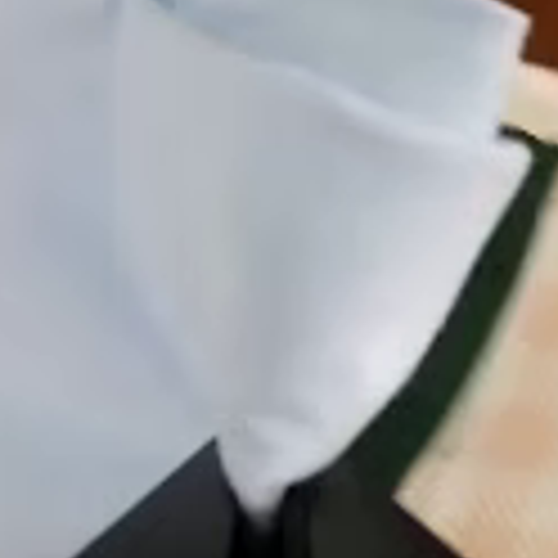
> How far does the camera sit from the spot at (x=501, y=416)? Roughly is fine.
54 cm.
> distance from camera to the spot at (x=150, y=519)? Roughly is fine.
15 cm.
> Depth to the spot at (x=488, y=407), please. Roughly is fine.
53 cm.
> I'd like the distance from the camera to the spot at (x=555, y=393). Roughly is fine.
55 cm.
